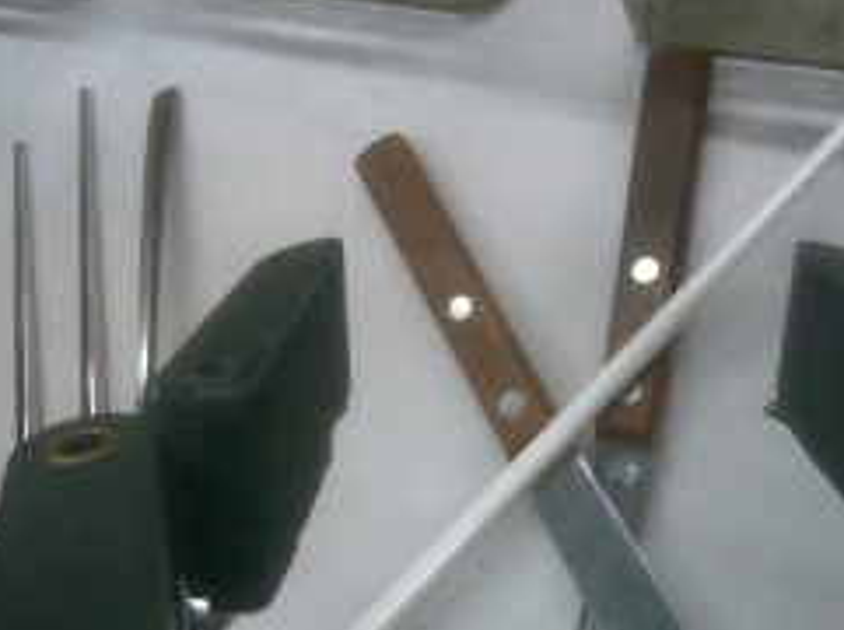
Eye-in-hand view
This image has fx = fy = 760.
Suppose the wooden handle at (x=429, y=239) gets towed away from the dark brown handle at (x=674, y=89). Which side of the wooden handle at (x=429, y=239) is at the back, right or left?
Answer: Right.
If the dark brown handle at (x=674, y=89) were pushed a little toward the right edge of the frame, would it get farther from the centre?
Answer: Yes.
